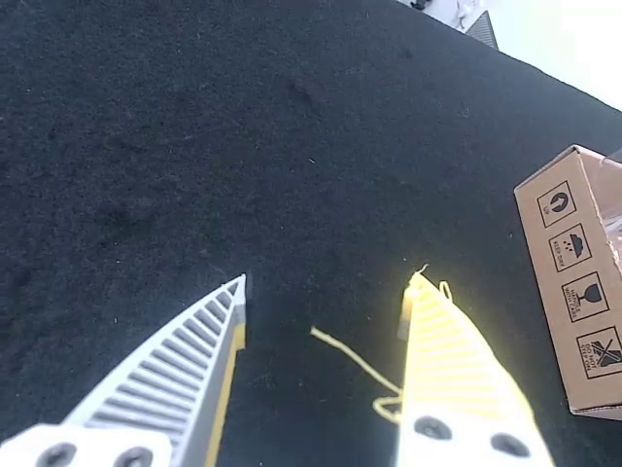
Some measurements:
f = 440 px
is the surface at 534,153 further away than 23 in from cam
no
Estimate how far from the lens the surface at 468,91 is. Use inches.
14.3 in
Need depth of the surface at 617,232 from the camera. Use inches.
12.5 in
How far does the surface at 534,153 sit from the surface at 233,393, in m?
0.304 m
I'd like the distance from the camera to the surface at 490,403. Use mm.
87 mm
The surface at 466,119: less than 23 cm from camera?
no
